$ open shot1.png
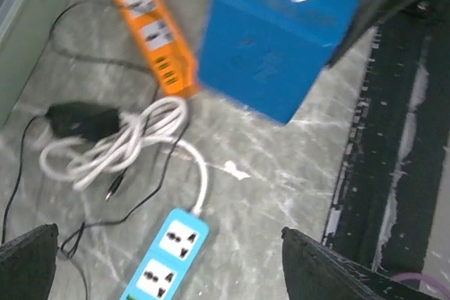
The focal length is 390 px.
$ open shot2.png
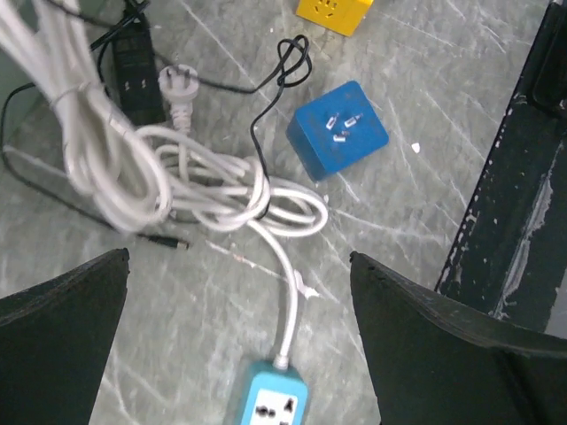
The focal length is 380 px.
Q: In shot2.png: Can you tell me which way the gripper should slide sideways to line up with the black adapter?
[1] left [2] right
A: 1
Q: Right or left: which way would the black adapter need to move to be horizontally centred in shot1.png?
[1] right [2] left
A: 1
